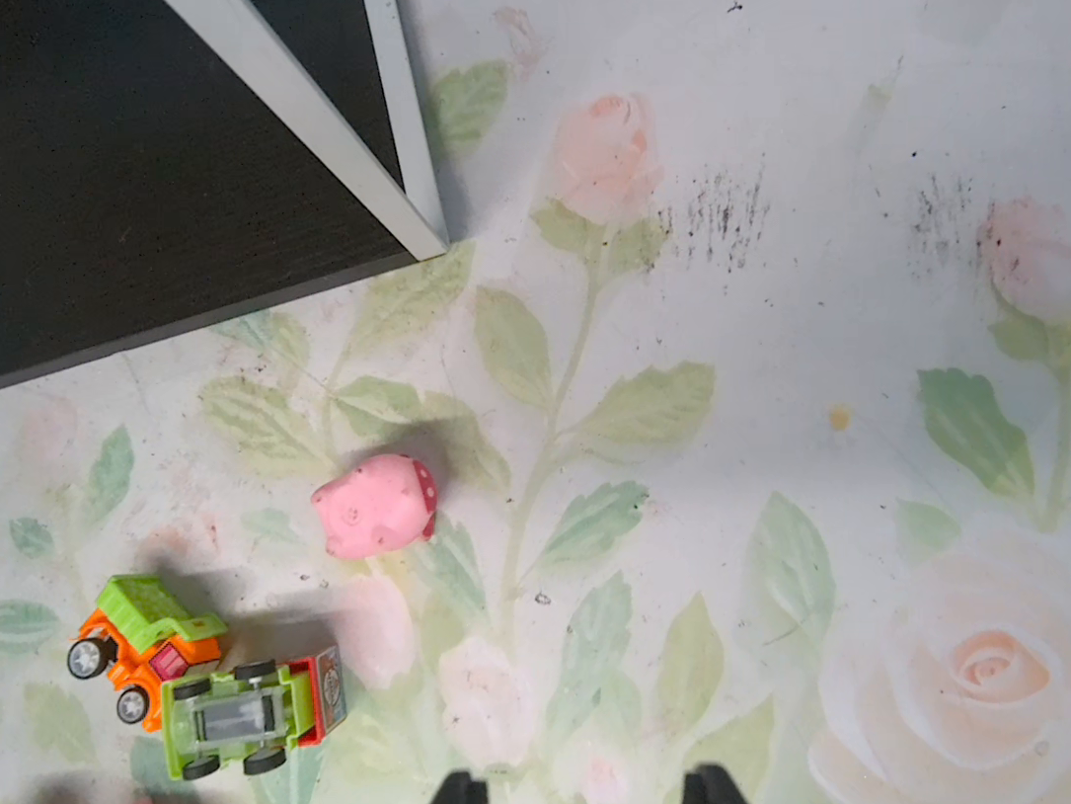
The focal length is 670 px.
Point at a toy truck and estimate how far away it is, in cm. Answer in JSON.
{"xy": [140, 643], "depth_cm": 23.4}
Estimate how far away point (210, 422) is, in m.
0.267
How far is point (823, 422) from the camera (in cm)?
24.4
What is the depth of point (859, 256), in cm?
24.9
